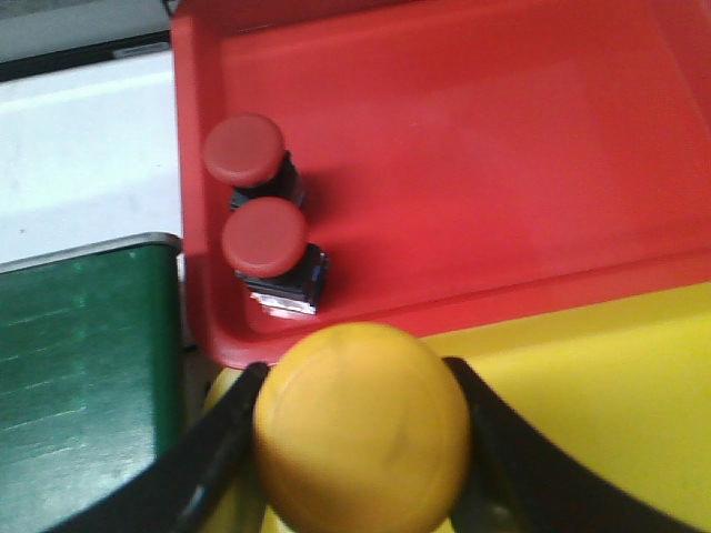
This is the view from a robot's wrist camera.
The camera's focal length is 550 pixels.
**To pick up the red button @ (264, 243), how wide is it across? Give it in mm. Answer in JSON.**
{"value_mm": 37}

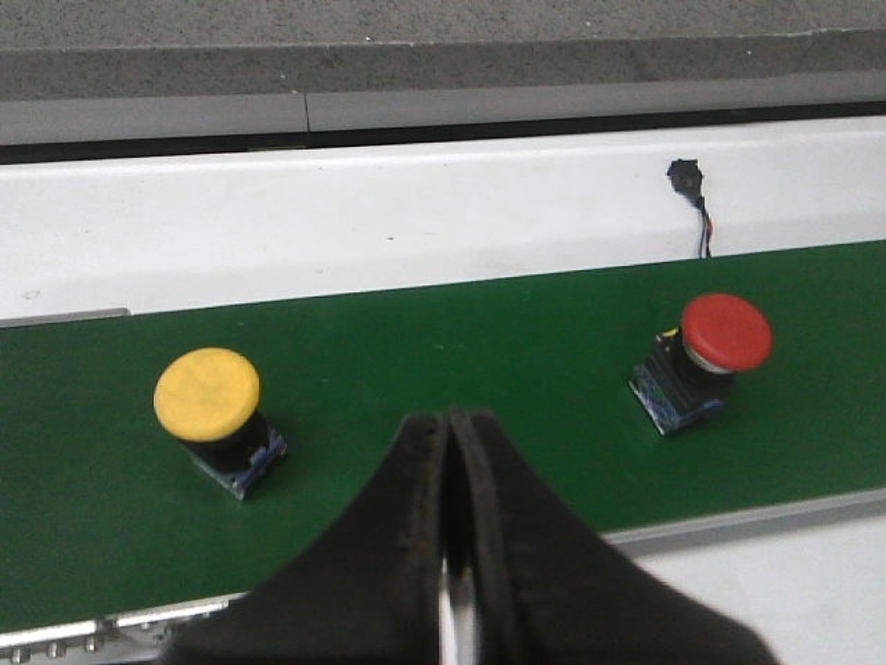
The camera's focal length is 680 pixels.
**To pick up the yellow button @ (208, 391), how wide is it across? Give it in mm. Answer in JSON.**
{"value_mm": 38}

